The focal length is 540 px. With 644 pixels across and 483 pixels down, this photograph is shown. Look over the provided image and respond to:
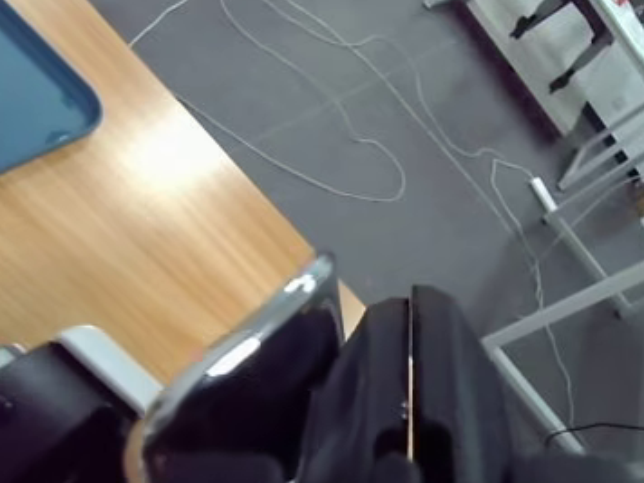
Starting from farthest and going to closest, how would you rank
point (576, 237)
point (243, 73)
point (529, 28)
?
point (529, 28) > point (576, 237) > point (243, 73)

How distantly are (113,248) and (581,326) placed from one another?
2.43m

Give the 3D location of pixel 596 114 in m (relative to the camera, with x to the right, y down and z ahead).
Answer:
(1.975, -0.920, 3.863)

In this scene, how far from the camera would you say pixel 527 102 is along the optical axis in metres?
3.40

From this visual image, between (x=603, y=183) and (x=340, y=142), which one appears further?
(x=603, y=183)

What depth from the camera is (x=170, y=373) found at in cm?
40.3

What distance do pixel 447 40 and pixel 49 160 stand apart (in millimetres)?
2960

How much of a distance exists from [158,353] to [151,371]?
16mm

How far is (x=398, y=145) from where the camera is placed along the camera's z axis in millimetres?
2228

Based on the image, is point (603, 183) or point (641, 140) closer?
point (603, 183)

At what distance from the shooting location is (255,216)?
53.7 centimetres

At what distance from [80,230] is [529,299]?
2110 mm

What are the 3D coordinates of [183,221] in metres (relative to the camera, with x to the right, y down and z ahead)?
(-0.116, -0.015, 0.485)

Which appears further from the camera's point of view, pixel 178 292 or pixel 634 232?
pixel 634 232

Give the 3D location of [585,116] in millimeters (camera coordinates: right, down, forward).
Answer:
(1907, -911, 3891)

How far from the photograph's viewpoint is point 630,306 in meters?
2.79

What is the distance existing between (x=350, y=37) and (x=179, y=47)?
90.3 cm

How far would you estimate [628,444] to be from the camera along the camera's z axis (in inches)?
82.77

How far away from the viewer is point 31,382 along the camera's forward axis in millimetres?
150

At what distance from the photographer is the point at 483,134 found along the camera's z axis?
2.78m

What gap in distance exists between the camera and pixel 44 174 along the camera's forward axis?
1.436 ft

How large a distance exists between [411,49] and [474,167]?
0.66 m

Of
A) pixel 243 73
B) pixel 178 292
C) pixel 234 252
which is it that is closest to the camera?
pixel 178 292
